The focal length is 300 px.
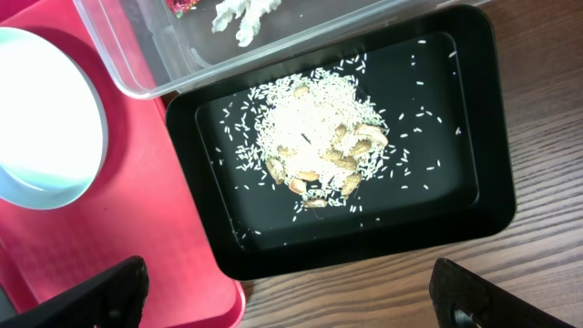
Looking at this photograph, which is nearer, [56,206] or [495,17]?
[495,17]

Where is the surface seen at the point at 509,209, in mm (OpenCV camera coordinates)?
(184, 38, 244)

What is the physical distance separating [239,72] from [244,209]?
137 millimetres

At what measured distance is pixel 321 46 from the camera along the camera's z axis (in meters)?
0.25

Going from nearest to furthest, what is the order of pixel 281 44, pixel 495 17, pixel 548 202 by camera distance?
pixel 281 44 < pixel 495 17 < pixel 548 202

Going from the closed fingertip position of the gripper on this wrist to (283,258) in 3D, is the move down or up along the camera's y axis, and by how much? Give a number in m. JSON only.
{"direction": "down", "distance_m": 0.064}

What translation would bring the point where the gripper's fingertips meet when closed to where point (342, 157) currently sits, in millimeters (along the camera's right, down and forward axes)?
(51, -41, 184)

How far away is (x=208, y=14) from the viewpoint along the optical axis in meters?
0.27

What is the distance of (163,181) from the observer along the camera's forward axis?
315 millimetres

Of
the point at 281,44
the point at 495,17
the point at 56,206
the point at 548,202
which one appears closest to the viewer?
the point at 281,44

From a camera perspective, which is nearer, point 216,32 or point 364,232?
point 216,32

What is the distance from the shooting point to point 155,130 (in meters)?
0.30

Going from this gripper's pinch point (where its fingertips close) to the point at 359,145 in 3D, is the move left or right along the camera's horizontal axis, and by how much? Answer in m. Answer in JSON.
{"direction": "right", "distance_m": 0.066}

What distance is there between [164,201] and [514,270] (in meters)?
0.36

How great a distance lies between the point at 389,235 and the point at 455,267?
21.5 centimetres

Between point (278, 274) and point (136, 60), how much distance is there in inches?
8.67

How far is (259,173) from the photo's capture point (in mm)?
298

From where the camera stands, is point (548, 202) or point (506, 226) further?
point (548, 202)

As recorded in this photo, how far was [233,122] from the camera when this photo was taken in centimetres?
28.9

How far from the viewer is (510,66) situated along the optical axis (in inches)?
9.82

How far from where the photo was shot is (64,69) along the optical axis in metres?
0.29

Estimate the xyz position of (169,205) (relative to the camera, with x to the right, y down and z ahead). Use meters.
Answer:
(-0.129, 0.046, 0.320)

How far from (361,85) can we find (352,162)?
71 millimetres

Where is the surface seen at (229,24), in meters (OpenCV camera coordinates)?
(-0.052, -0.122, 0.259)

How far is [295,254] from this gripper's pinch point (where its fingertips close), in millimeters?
219

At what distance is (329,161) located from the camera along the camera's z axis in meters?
0.28

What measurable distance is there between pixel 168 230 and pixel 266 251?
4.40 inches
